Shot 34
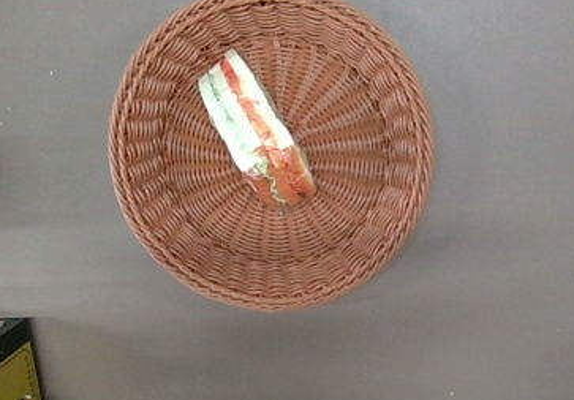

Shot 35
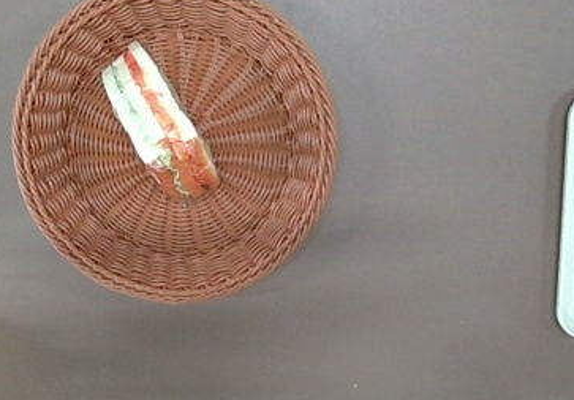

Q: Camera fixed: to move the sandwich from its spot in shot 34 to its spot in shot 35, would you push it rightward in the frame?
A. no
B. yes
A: A
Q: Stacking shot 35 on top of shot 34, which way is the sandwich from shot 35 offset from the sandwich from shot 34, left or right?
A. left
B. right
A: A
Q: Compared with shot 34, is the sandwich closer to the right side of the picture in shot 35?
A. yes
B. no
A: B
